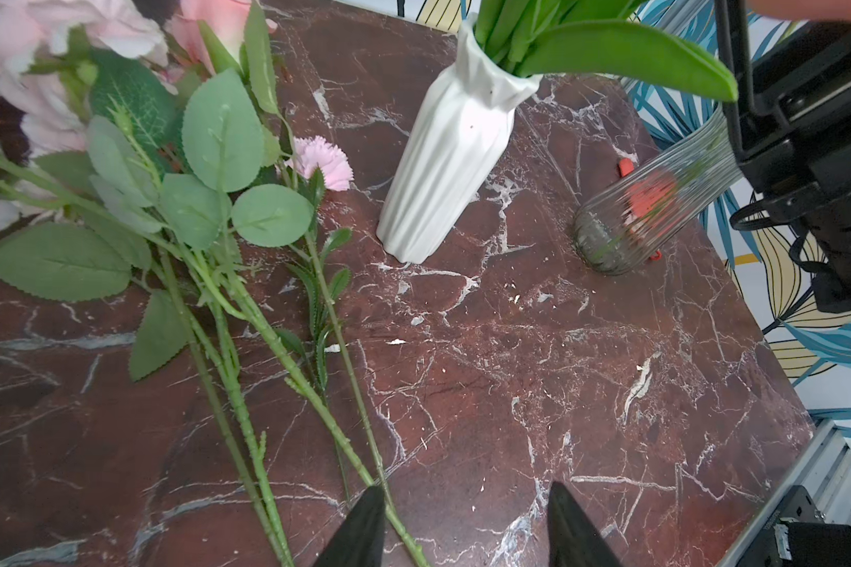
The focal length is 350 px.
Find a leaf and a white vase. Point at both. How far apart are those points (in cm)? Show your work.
Leaf: pixel (160, 337), depth ≈ 22.1 cm
White vase: pixel (460, 135), depth ≈ 20.8 cm
Gap across the image ≈ 22.3 cm
Depth gap = 22.1 − 20.8 = 1.3 cm
Total distance = √(gap across the image² + depth gap²) = √(22.3² + 1.3²) = 22.3 cm
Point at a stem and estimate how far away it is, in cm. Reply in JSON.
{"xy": [339, 339], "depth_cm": 24.5}
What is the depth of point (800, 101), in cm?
14.6
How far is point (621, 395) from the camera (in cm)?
39.3
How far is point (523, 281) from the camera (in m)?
0.391
